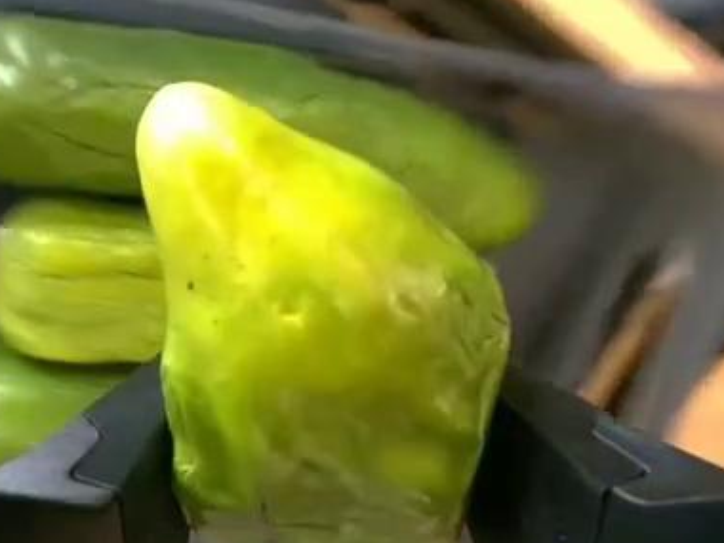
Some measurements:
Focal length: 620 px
The z-distance from the camera to the spot at pixel x=29, y=505 is 0.042m.
The held cucumber at x=324, y=353 is at a depth of 0.063m.
The spot at pixel x=496, y=311 lies at a distance from the held cucumber at x=324, y=353 of about 0.022m.
